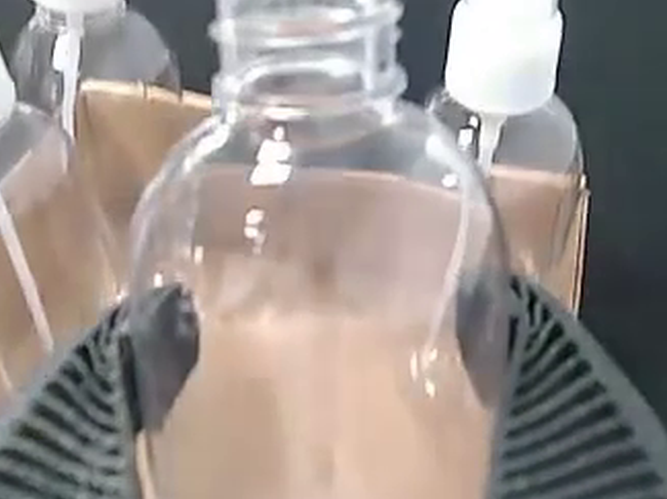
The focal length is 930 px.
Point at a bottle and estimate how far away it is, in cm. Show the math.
Position in the image: (323, 372)
Edges: (130, 298), (507, 298)
Span in pixels = 507 - 130 = 377 px
Actual span ≈ 4.6 cm
Distance from the camera = focal length * actual span / span in pixels = 930 * 4.6 / 377 = 11.3 cm
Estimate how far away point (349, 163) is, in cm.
10.6
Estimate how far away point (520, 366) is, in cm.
10.8
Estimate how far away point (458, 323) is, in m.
0.111
